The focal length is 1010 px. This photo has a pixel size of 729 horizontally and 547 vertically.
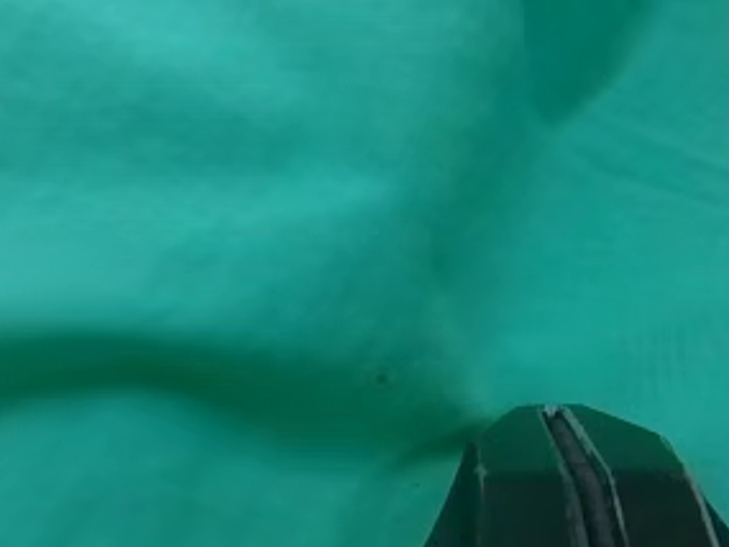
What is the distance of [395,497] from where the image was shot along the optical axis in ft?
0.299

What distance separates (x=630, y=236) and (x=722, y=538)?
49 millimetres

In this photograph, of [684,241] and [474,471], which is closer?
[474,471]

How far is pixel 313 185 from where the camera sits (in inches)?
3.76

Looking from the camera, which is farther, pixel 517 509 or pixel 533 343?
pixel 533 343

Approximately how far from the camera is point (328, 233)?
0.093 metres

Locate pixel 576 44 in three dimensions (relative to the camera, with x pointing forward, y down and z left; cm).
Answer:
(12.0, -2.7, -2.5)

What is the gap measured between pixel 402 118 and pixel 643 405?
0.037m

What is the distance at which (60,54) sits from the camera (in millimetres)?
98

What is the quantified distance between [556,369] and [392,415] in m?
0.018

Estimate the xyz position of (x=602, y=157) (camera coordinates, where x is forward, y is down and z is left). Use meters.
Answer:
(0.116, -0.013, -0.027)

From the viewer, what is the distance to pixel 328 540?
0.087 m

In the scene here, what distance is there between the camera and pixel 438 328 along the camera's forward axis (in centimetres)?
9.5

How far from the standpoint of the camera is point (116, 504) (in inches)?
3.21

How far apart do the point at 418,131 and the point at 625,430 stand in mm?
38

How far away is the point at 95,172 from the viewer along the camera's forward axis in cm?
9.3

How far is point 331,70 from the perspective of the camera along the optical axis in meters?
0.102

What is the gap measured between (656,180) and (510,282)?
0.080 feet

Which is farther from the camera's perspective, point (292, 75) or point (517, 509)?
point (292, 75)

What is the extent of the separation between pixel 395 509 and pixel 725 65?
0.073 meters

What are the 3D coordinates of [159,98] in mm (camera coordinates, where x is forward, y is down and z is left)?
(97, -16, 19)
